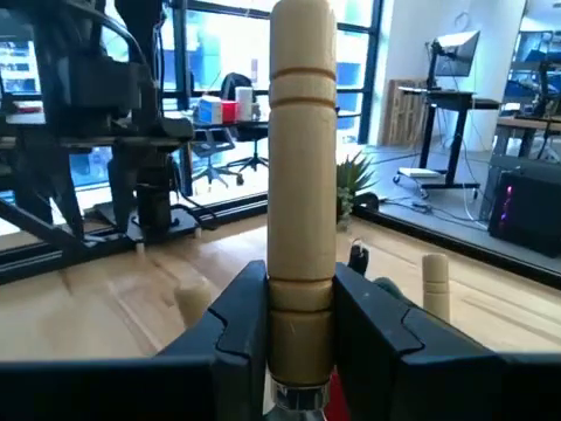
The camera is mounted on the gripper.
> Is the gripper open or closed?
The gripper is closed around an object.
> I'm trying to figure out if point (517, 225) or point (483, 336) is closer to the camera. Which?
point (483, 336)
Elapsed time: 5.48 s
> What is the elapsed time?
The elapsed time is 5.48 s.
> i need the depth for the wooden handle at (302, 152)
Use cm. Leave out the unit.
9.0
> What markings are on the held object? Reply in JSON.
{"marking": "grooved rings around it"}
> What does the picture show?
A black gripper holds a light wooden handle-like object upright above a wooden table, with desks, chairs and large windows in the background.
